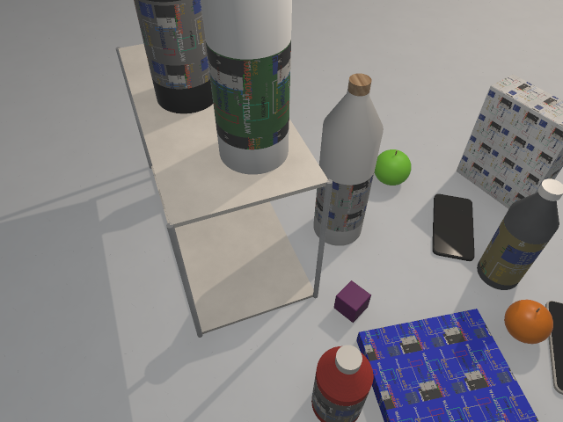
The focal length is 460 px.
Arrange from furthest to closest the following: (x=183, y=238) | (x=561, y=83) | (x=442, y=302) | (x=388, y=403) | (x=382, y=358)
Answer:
1. (x=561, y=83)
2. (x=183, y=238)
3. (x=442, y=302)
4. (x=382, y=358)
5. (x=388, y=403)

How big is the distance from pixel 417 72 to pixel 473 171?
39.4cm

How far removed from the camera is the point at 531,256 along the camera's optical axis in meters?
0.696

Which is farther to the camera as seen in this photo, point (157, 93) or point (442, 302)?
point (442, 302)

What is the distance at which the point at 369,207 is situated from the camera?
885 mm

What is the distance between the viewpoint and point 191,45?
0.572 m

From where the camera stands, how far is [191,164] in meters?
0.574

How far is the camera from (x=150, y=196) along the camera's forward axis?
2.952 feet

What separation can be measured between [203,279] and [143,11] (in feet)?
1.362

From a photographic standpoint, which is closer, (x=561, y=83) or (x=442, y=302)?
(x=442, y=302)

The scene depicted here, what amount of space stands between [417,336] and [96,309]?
498 millimetres

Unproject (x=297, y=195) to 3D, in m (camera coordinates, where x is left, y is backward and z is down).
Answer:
(-0.032, -0.904, -0.030)

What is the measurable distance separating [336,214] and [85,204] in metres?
0.480

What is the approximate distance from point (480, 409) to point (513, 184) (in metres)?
0.423

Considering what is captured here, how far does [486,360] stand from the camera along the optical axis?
0.659 meters

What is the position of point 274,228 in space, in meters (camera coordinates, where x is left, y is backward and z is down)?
(0.014, -0.842, 0.031)

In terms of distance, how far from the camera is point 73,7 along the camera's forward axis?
1411 millimetres

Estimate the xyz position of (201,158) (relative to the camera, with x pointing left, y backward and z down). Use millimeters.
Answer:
(100, -582, -66)

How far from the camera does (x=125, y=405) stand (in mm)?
641

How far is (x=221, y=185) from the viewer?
1.811ft

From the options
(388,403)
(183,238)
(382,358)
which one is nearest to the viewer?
(388,403)

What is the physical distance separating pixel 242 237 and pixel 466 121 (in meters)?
0.600
